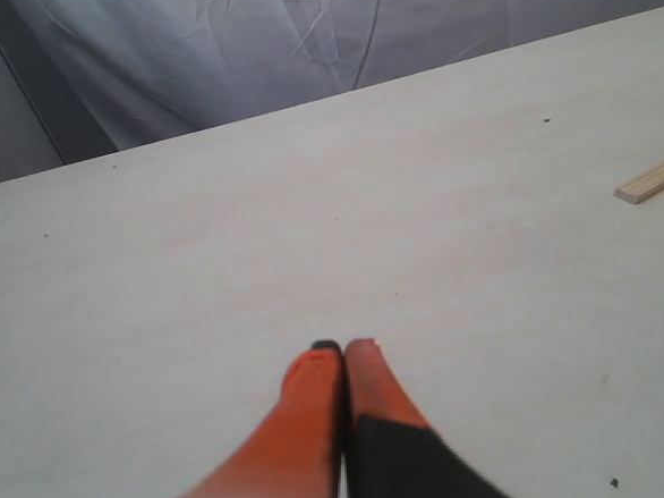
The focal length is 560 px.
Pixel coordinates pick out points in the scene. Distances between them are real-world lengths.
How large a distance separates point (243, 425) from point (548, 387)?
167mm

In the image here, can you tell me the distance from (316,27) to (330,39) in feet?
0.081

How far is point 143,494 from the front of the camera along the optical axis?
0.977ft

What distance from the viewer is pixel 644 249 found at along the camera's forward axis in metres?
0.353

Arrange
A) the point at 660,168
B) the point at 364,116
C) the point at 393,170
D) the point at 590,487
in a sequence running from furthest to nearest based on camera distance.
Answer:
the point at 364,116 → the point at 393,170 → the point at 660,168 → the point at 590,487

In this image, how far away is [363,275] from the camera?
39.4 centimetres

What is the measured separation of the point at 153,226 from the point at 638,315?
1.284ft

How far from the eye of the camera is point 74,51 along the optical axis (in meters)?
0.812

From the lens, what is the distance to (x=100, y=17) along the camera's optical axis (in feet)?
2.476

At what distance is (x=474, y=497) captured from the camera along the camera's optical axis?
0.216ft

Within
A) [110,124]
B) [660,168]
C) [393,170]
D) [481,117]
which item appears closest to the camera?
[660,168]

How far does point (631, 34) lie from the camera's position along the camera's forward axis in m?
0.628

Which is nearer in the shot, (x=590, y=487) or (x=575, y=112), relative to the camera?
(x=590, y=487)

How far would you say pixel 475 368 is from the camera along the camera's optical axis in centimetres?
31.4

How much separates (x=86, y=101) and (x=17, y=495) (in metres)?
0.722

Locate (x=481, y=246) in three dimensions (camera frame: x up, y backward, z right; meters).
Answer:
(0.002, -0.392, 0.105)

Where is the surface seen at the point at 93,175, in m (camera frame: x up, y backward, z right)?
(0.082, -0.628, -0.266)

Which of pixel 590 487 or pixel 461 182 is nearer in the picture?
pixel 590 487

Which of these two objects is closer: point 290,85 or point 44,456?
point 44,456

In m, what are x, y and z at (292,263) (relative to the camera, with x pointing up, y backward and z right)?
(-0.011, -0.422, -0.030)

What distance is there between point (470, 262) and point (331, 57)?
501mm

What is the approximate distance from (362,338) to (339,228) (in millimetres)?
123

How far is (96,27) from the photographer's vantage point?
0.769 metres
